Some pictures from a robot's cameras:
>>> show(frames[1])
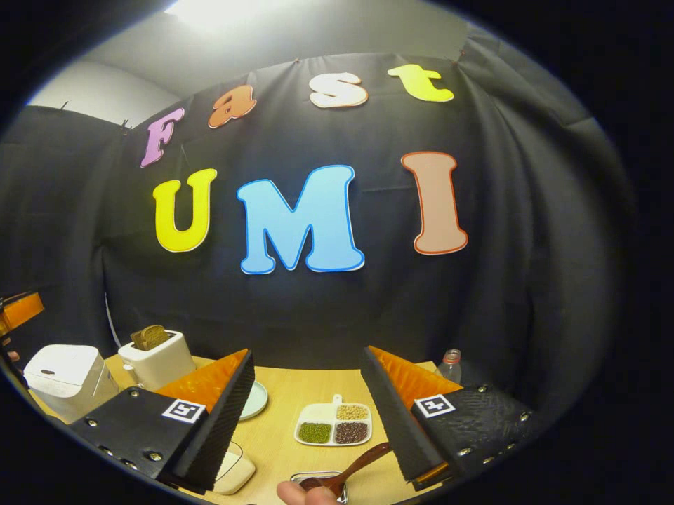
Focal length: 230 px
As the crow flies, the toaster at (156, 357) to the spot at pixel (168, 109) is 116.8 centimeters.
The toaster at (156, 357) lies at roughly 36.5 centimeters from the camera.
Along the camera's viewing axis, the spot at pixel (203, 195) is 59.9 centimeters out.
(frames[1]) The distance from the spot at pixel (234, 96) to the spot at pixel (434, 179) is 77.8 centimeters.
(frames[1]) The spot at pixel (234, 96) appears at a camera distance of 59.2 centimeters.
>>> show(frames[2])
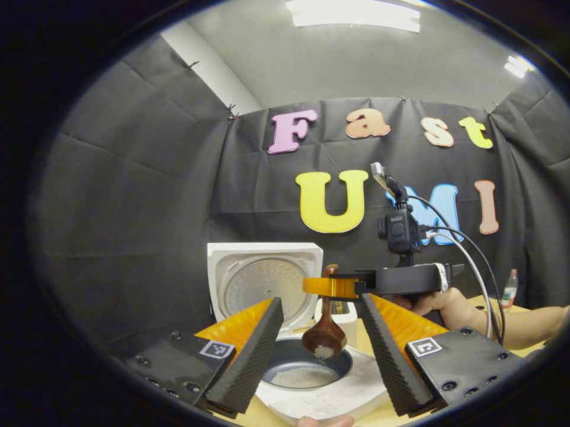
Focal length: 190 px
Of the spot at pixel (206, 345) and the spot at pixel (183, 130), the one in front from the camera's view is the spot at pixel (206, 345).
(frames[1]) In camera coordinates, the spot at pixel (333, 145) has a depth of 55.0 centimeters.
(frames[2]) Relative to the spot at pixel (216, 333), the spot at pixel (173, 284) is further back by 65.3 centimeters.
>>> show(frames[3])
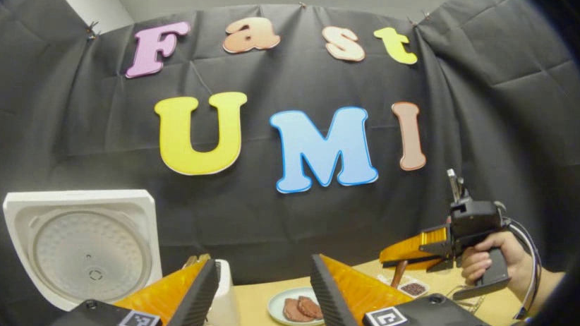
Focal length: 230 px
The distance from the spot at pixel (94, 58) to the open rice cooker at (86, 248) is 109.5 centimeters.
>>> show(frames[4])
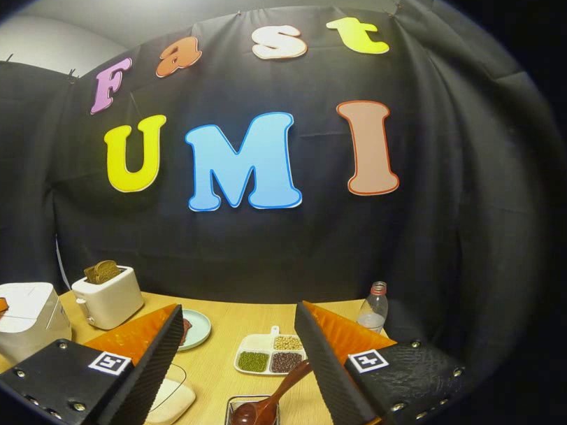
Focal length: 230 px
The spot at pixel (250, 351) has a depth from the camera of 43.2 centimeters.
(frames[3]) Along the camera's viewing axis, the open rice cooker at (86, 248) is 20.4 centimeters out.
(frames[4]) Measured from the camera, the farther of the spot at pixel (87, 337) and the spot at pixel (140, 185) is the spot at pixel (140, 185).
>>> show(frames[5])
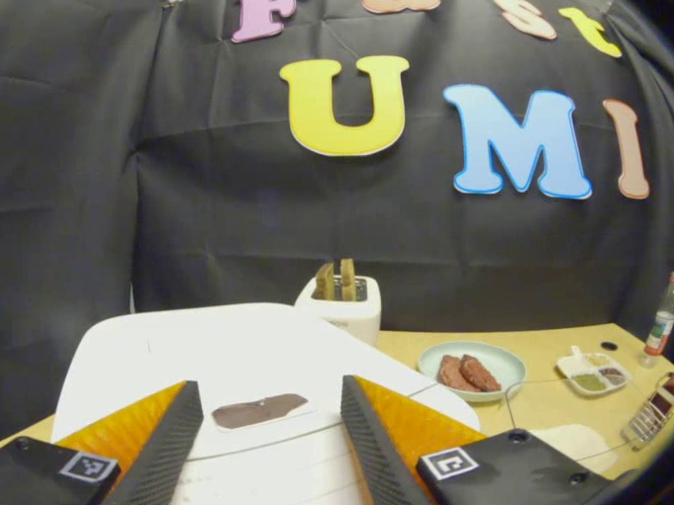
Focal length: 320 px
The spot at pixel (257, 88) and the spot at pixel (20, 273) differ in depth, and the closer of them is the spot at pixel (20, 273).
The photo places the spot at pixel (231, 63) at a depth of 76.6 centimeters.
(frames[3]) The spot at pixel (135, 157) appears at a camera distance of 68.8 centimeters.
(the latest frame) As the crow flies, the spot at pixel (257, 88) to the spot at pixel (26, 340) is 104.6 centimeters.
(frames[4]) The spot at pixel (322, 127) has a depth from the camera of 56.6 centimeters.
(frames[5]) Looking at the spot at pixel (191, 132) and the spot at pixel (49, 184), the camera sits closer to the spot at pixel (49, 184).
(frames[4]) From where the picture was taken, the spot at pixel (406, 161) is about 55.1 centimeters away.
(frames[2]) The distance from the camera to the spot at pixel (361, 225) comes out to 81.1 centimeters.
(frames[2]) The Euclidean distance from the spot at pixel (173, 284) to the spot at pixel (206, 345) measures 89.9 centimeters.
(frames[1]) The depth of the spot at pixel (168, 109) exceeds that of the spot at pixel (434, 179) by 10.4 centimeters.
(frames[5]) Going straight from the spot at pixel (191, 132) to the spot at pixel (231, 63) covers 29.1 centimeters.
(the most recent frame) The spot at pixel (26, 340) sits 50.3 centimeters from the camera.
